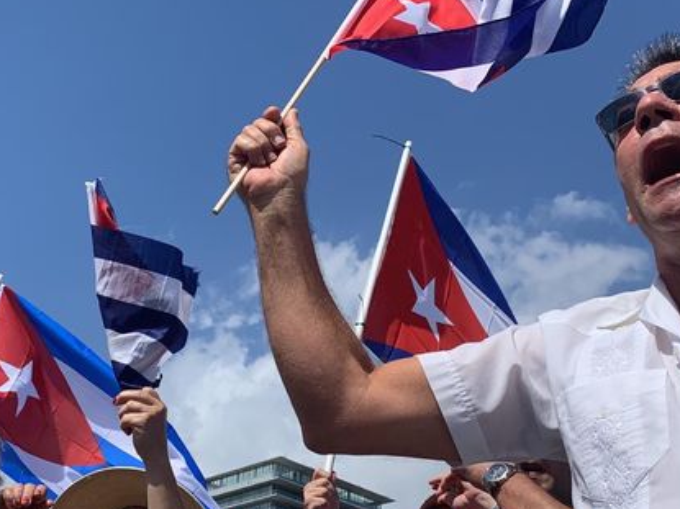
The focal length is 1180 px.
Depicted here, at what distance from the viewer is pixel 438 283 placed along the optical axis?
8022 millimetres

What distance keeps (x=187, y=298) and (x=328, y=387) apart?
3.35 meters

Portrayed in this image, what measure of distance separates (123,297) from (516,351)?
329 cm

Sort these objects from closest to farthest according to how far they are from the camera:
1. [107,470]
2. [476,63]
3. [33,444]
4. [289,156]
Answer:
[289,156] < [107,470] < [476,63] < [33,444]

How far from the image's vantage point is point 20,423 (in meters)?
9.02

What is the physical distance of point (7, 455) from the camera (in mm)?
9006

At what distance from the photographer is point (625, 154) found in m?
2.67

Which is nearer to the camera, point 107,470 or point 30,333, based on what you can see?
point 107,470

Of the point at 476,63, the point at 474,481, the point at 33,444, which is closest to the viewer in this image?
the point at 474,481

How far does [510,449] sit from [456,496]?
187cm

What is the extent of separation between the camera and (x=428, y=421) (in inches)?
95.6

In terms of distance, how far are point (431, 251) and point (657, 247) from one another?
5583 millimetres

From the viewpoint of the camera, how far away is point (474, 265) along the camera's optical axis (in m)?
8.33

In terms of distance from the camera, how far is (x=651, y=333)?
233cm

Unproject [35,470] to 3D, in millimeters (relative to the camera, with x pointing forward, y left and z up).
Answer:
(8813, 2289, -1624)

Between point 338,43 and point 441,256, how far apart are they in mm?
2138

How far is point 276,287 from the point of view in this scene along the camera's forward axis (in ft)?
7.85

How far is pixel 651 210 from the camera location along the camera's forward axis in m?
2.49

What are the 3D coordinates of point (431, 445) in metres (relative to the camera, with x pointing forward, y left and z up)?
(2.46, -0.19, -0.40)

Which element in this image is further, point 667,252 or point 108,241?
point 108,241

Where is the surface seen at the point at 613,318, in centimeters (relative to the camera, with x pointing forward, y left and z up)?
(243, -56, -13)

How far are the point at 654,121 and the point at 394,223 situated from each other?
5.41m

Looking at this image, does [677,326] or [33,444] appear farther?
[33,444]
